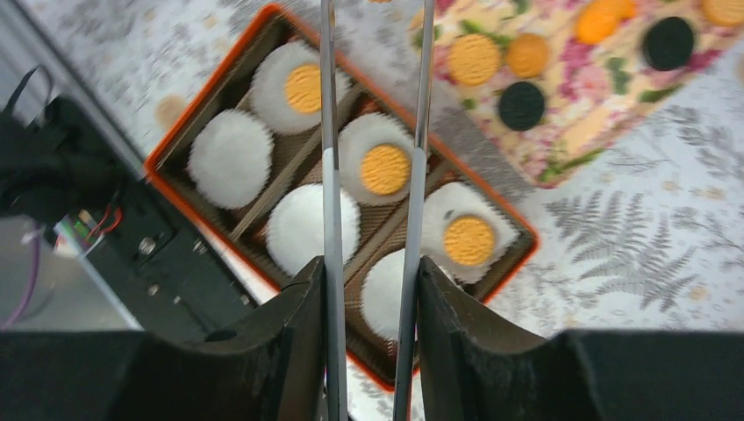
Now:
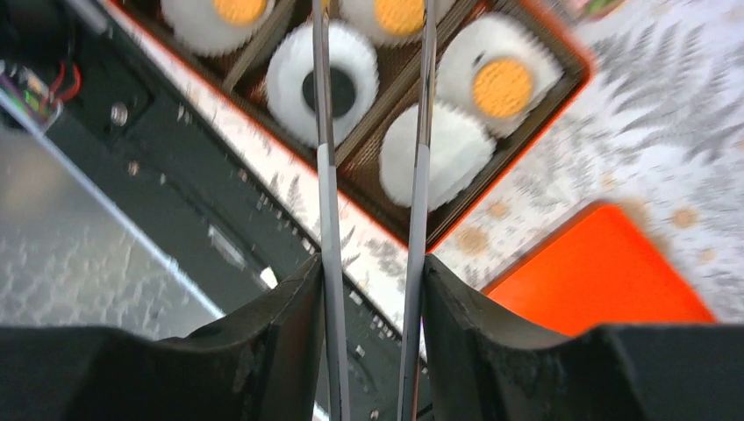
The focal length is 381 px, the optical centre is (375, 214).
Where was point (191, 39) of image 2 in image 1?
[211, 192]
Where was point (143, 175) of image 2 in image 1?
[160, 295]
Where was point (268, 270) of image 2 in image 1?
hidden
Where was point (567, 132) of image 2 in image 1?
[530, 277]
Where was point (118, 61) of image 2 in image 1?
[151, 203]
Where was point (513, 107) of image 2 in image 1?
[479, 257]
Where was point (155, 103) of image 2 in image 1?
[177, 237]
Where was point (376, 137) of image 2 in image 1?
[359, 277]
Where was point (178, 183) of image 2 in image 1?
[190, 304]
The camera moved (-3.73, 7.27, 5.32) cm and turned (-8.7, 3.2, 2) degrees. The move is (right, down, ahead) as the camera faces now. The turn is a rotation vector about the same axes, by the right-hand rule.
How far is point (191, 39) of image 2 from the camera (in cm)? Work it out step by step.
Same point in image 1: (211, 192)
Lens distortion: small
Corrected for the turn = (211, 192) rotated by (8.7, -3.2, -2) degrees = (180, 138)
Parallax in y = 138 - 39 = 99 px
Pixels from centre = 138 - 214 = -76 px
Depth = (focal length * move down - pixels from centre * move ahead) / parallax = (381 * 7.27 - (-76) * 5.32) / 99 = (2769.87 - (-404.32)) / 99 = 3174.19 / 99 = 32.1 cm
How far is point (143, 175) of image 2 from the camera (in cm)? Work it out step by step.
Same point in image 1: (160, 295)
Lens distortion: small
Corrected for the turn = (160, 295) rotated by (8.7, -3.2, -2) degrees = (138, 246)
Parallax in y = 246 - 175 = 71 px
Pixels from centre = 246 - 214 = 32 px
Depth = (focal length * move down - pixels from centre * move ahead) / parallax = (381 * 7.27 - 32 * 5.32) / 71 = (2769.87 - 170.24) / 71 = 2599.63 / 71 = 36.6 cm
